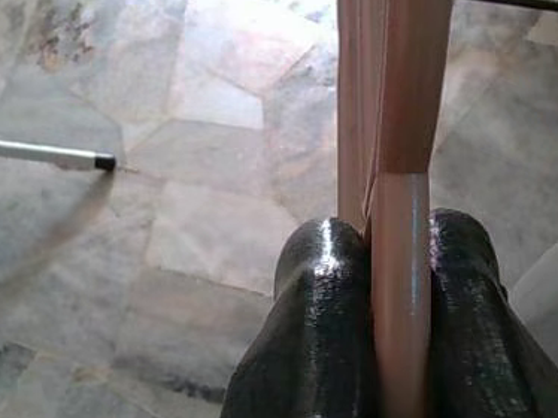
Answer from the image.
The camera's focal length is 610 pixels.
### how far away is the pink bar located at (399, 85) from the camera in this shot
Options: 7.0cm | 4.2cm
7.0cm

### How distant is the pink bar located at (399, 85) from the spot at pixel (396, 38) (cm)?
0.5cm

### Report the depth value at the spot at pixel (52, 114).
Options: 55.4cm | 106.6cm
106.6cm

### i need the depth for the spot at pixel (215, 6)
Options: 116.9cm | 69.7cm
116.9cm

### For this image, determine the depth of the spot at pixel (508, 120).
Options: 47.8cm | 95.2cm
95.2cm

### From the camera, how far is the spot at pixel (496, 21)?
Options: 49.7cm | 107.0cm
107.0cm

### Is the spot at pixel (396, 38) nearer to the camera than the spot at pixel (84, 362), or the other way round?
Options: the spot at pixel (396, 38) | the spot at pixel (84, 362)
the spot at pixel (396, 38)

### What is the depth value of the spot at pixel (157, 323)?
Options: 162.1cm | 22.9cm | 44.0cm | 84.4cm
84.4cm

